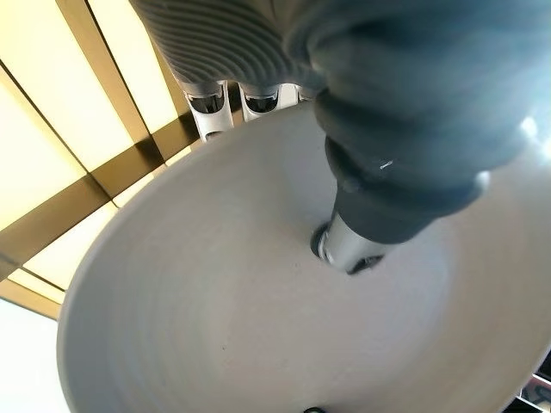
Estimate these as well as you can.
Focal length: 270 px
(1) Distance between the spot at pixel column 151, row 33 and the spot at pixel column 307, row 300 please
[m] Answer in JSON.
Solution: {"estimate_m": 0.115}
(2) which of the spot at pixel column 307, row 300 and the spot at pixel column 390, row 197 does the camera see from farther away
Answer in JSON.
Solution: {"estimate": "spot at pixel column 307, row 300"}
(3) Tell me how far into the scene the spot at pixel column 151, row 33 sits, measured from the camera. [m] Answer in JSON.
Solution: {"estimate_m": 0.077}
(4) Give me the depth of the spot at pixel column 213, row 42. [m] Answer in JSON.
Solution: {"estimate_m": 0.072}
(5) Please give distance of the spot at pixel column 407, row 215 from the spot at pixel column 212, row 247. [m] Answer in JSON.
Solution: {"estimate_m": 0.077}
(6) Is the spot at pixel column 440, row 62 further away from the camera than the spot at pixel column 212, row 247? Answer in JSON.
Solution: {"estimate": false}
